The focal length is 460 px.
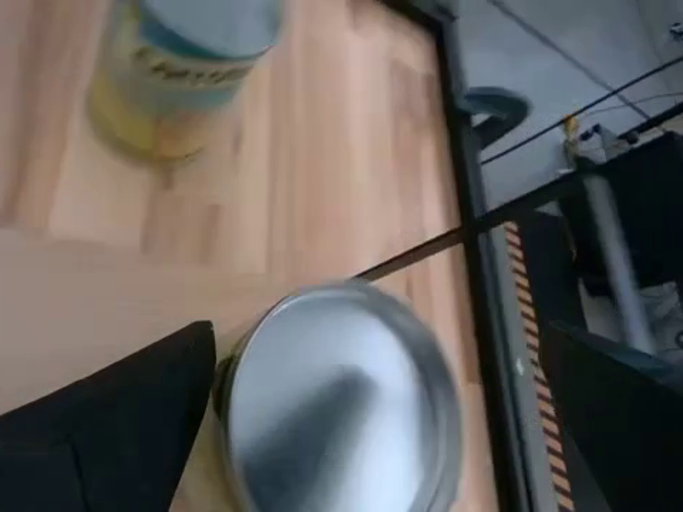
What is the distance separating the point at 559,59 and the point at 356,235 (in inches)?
119.95

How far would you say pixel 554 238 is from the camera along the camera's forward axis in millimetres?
2088

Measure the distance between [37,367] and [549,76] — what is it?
9.853 ft

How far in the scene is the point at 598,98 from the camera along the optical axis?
295.4 cm

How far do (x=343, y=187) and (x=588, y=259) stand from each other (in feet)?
6.66

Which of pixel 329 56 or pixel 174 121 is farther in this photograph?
pixel 329 56

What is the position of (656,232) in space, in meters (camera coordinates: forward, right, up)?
(1.820, 1.261, 0.094)

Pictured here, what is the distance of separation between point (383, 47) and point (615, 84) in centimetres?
351.5

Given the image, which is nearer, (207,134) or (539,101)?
(207,134)

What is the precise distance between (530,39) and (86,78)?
2.94 meters

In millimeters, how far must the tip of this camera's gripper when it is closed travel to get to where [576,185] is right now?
87

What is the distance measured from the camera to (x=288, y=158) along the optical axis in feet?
1.02

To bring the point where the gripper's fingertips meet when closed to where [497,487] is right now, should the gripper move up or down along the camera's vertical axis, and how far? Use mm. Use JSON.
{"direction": "down", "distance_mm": 142}

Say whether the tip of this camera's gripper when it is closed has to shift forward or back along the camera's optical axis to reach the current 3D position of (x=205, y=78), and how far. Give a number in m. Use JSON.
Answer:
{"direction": "forward", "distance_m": 0.086}

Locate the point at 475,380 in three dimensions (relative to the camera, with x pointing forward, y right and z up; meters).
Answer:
(0.341, 0.100, -0.093)

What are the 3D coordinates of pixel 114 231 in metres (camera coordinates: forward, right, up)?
(0.229, -0.113, 0.012)

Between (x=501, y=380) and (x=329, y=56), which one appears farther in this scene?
(x=329, y=56)

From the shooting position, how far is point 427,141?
16.06 inches

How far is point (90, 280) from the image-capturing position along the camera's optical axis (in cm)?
17.8

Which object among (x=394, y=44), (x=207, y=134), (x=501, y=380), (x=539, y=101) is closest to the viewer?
(x=207, y=134)

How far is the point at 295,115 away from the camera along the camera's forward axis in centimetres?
32.7

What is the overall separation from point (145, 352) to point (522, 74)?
2.76 m

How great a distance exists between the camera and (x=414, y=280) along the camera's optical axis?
1.113 feet

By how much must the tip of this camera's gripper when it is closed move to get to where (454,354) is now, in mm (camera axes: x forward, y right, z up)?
(228, 72, -53)

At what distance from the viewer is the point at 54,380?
16.1 cm

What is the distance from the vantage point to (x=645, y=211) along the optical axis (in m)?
1.85

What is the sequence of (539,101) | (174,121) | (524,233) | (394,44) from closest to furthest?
(174,121)
(394,44)
(524,233)
(539,101)
